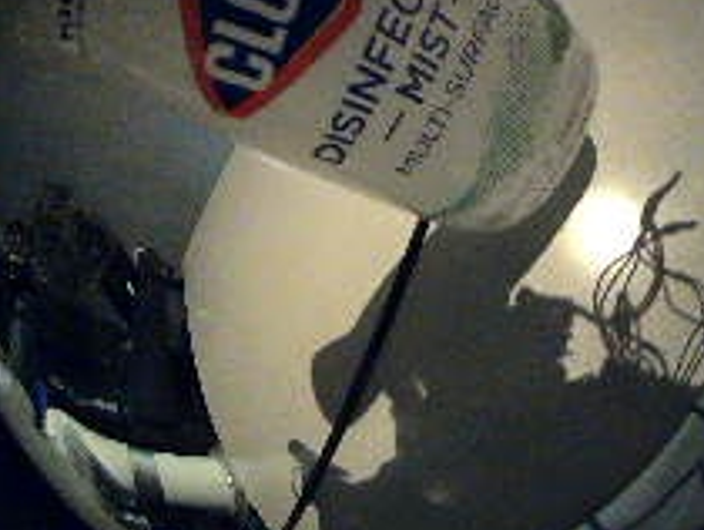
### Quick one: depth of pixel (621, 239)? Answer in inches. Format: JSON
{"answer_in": 2.7}

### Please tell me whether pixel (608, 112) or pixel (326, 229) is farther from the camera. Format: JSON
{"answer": "pixel (326, 229)"}

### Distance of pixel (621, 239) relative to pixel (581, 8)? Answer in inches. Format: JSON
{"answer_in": 7.7}

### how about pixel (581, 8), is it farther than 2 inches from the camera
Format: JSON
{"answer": true}

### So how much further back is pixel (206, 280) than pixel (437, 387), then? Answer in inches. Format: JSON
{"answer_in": 13.5}

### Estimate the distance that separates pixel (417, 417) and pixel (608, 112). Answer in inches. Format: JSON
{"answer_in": 7.7}

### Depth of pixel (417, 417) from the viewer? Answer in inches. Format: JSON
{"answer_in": 5.0}

